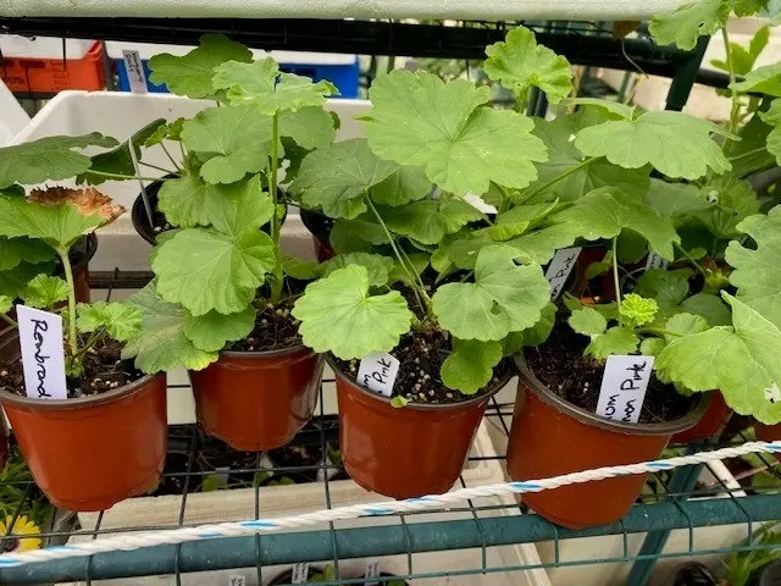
> Which is at a greater distance from the camera, the green geranium leaf seen at (450, 133) or the blue crate?
the blue crate
> distance from camera to the plant stem seen at (276, 220) (millimetres)?
704mm
> Need depth of the pot rim seen at (609, 423) from the camera. (in millimetres)
657mm
